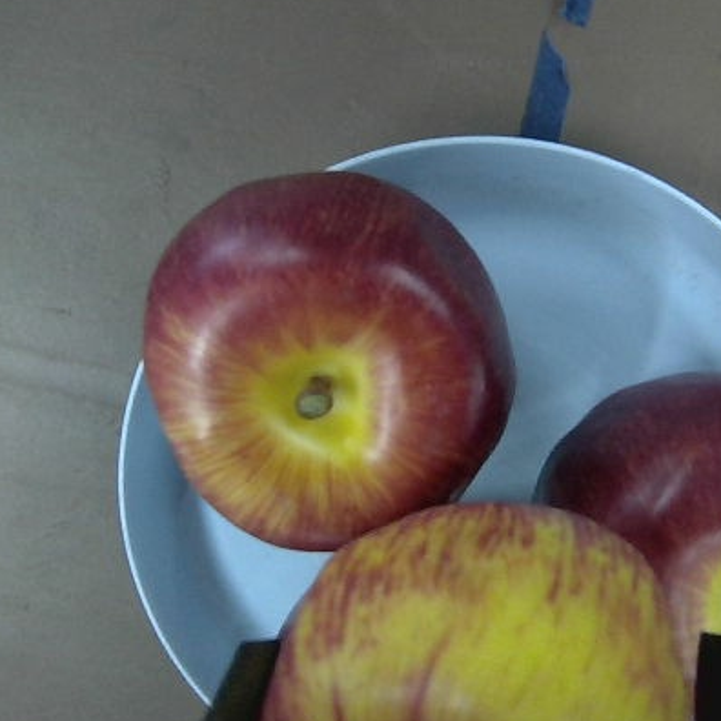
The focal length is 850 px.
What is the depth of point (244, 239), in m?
0.16
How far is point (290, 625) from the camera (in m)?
0.14
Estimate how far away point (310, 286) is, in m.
0.15
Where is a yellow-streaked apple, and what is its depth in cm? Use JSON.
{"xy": [479, 652], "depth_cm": 11.6}
